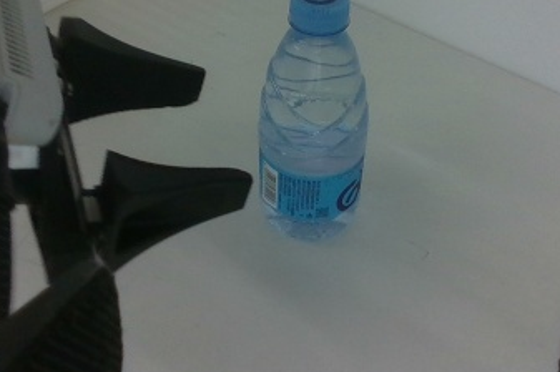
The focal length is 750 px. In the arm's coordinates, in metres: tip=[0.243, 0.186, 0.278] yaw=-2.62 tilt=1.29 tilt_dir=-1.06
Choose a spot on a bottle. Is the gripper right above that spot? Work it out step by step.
Bottle: at (313, 100)
Where the gripper would land: below the picture
Gap right in the picture ≈ 0.004 m
Gap up in the picture ≈ 0.255 m
Picture right, in the arm's axes = (cos(yaw), sin(yaw)) = (cos(-2.62), sin(-2.62)) = (-0.867, -0.498)
Picture up, in the arm's axes = (-sin(yaw), cos(yaw)) = (0.498, -0.867)
Move = gap right × picture right + gap up × picture up = 0.004 × (-0.867, -0.498) + 0.255 × (0.498, -0.867) = (0.124, -0.223) m
New position = tip + move = (0.243, 0.186) + (0.124, -0.223) = (0.367, -0.037) m
Length of the move = √(0.124² + (-0.223)²) = 0.255 m
Lined up (within 0.02 m)? 0.255 ≥ 0.02, so no
